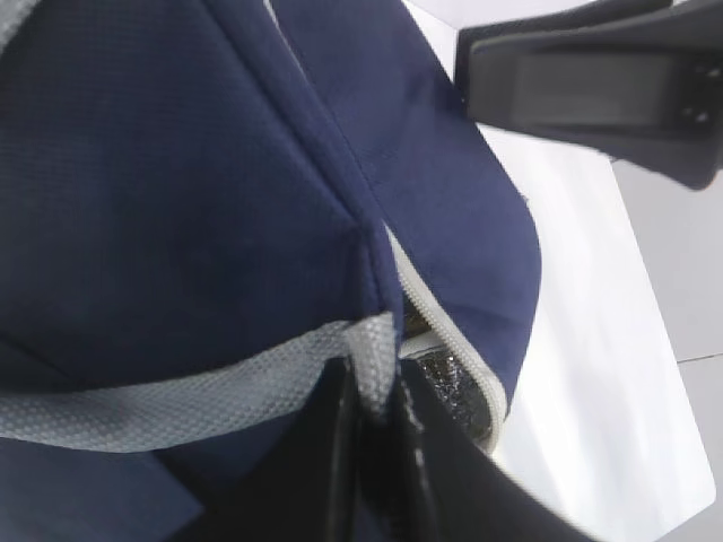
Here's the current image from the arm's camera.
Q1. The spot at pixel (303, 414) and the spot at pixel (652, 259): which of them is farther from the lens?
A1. spot at pixel (652, 259)

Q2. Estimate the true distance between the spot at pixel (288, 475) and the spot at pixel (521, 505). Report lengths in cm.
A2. 3

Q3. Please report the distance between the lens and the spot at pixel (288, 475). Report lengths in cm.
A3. 8

